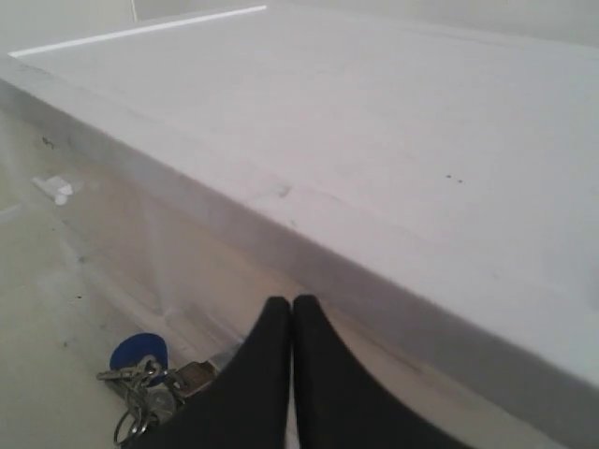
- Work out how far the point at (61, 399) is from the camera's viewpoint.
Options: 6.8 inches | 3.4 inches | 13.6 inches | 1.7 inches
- 13.6 inches
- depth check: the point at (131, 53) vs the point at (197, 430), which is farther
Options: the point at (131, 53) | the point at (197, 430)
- the point at (131, 53)
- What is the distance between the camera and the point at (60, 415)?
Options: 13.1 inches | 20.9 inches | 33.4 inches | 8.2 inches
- 13.1 inches
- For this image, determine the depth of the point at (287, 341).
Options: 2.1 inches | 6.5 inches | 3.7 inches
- 3.7 inches
